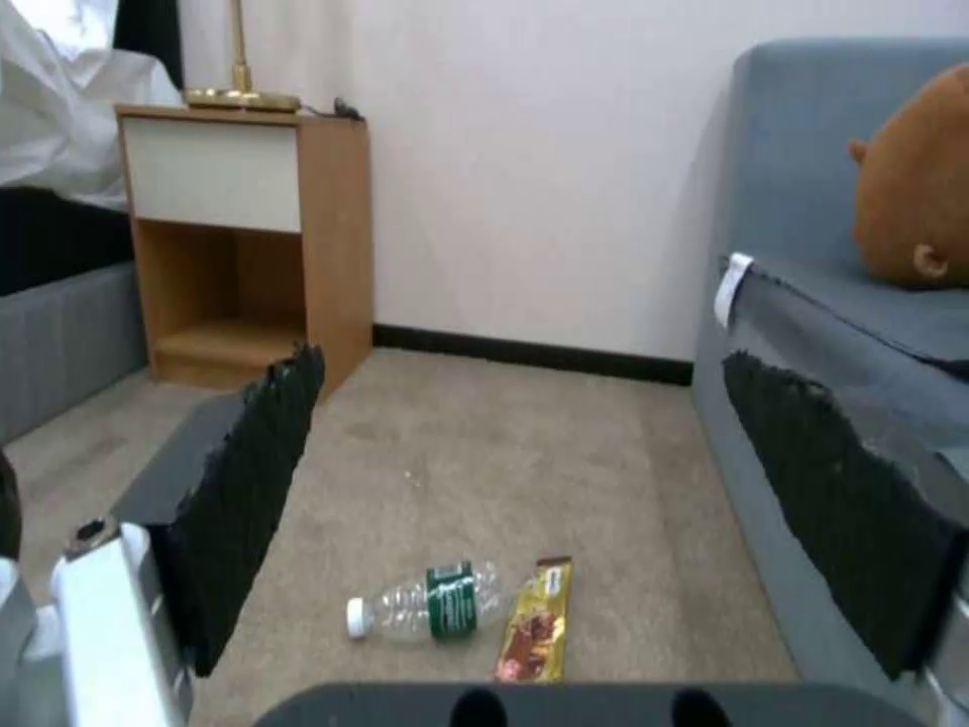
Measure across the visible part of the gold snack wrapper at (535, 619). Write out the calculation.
Real size ≈ 6.9 cm
Endpoints: (509, 617), (566, 622)
Size in the image = sqrt((566 - 509)^2 + (622 - 617)^2) = 57 px
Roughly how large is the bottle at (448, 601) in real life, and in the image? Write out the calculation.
Real size ≈ 19.7 cm
Endpoints: (347, 623), (505, 589)
Size in the image = sqrt((505 - 347)^2 + (623 - 589)^2) = 162 px
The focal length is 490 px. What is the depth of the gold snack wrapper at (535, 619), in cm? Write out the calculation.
Depth = focal length * real size / size in the image = 490 * 6.9 / 57 = 59.3 cm
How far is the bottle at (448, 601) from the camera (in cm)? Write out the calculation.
Depth = focal length * real size / size in the image = 490 * 19.7 / 162 = 59.6 cm
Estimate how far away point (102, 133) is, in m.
1.007
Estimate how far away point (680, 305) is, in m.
1.180
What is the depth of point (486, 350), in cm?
128.7
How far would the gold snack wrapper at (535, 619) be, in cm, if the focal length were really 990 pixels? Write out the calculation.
Depth = focal length * real size / size in the image = 990 * 6.9 / 57 = 119.8 cm
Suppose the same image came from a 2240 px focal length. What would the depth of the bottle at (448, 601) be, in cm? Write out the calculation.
Depth = focal length * real size / size in the image = 2240 * 19.7 / 162 = 272.4 cm
